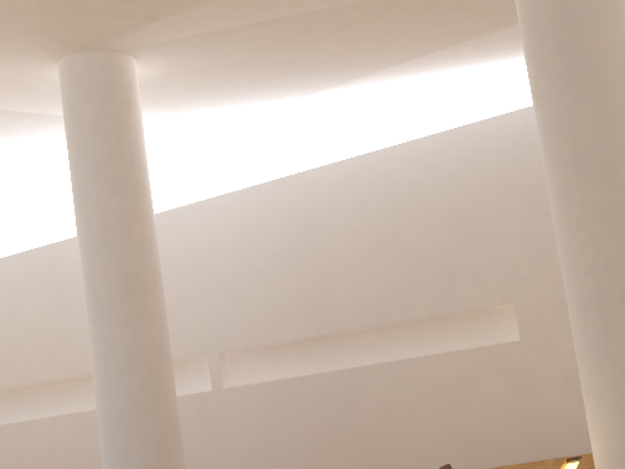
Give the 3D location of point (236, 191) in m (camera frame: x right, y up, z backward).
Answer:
(-0.54, 0.30, -7.98)

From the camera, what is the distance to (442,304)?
746 centimetres

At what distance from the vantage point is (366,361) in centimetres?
779

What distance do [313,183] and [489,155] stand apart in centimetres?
126

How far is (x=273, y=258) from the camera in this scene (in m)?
7.84

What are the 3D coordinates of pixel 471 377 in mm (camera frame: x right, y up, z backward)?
(1073, -967, -7347)

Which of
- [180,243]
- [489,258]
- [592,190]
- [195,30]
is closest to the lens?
[592,190]

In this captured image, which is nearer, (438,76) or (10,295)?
(438,76)

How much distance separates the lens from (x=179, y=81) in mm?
6944

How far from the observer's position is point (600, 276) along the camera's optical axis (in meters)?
4.07

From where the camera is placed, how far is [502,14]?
629 cm

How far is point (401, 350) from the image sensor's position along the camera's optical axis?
7.73 meters

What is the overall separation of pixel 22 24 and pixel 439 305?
325cm

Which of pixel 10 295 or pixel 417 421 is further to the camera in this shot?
pixel 10 295

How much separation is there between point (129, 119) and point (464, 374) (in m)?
2.79

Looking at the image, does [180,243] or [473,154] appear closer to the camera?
[473,154]

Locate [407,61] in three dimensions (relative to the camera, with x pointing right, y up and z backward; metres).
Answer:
(0.60, 1.10, -6.97)

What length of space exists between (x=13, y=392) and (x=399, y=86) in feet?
12.1

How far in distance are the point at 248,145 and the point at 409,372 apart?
2.05m

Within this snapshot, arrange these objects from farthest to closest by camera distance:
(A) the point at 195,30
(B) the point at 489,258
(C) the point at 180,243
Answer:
(C) the point at 180,243 → (B) the point at 489,258 → (A) the point at 195,30

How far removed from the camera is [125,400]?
5.97 metres

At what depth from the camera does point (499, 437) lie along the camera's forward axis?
23.8 ft

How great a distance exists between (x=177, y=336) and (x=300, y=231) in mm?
1156
